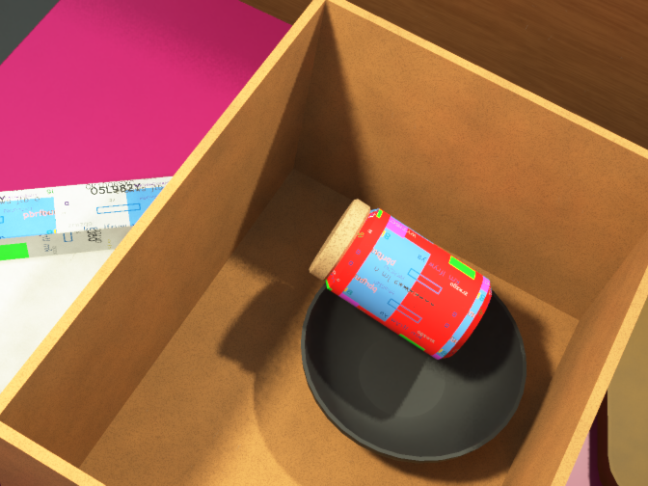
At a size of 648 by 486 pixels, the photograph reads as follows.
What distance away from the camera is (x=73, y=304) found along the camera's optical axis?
24.57 inches

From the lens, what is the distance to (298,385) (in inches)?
33.60

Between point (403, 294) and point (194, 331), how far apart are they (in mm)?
186

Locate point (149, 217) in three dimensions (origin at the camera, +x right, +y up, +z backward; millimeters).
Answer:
(-109, 16, -662)

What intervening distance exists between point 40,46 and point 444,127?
415 mm

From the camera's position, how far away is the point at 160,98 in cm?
98.7

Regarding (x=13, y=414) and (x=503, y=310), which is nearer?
(x=13, y=414)

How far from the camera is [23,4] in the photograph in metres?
1.93

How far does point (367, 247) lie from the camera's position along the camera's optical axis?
78.5 centimetres

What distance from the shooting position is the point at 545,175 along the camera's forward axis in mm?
806

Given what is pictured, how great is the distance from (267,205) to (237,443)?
222mm

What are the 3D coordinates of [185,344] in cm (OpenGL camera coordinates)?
(-11.2, -8.3, -85.8)

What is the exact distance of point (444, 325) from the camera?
789mm

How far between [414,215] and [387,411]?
7.02 inches

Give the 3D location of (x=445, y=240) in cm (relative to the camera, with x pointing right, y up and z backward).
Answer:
(10.7, 0.2, -93.0)

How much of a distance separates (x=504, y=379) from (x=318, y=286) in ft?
0.57

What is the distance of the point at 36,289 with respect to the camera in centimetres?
86.6

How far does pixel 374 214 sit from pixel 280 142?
0.379 ft

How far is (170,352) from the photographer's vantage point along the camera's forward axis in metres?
0.85

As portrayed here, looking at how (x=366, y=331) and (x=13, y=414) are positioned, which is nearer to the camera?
(x=13, y=414)
